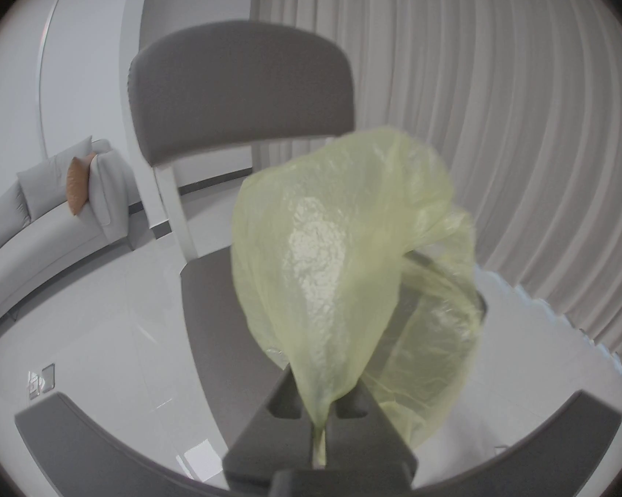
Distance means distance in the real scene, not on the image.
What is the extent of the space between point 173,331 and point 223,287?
615mm

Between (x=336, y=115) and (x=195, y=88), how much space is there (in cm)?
24.3

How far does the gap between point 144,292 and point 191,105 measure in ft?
3.137

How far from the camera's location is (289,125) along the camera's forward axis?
271 mm

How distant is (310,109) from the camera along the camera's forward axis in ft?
0.903

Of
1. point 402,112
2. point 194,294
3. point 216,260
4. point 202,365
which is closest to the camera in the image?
point 202,365

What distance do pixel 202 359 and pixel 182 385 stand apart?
20.74 inches

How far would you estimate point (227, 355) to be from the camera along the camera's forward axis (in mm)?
175

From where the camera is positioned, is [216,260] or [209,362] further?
[216,260]

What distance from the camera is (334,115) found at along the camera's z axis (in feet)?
1.005

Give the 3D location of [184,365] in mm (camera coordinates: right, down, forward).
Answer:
(-434, 402, 513)

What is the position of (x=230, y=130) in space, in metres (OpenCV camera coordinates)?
(-0.111, -0.163, 0.225)

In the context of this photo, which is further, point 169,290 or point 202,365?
point 169,290

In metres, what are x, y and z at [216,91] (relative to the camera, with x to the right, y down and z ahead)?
(-0.125, -0.204, 0.187)

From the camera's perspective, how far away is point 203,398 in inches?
17.40

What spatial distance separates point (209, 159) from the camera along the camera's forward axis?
1.771 metres

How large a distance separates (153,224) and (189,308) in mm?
1246

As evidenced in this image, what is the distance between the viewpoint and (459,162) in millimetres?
801

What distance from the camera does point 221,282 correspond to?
25.6 cm

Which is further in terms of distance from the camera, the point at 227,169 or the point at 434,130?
the point at 227,169

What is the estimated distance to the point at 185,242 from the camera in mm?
298

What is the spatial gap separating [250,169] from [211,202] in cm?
83.4

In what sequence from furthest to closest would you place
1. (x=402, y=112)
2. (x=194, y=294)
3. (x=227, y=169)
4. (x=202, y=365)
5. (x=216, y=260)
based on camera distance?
(x=227, y=169), (x=402, y=112), (x=216, y=260), (x=194, y=294), (x=202, y=365)
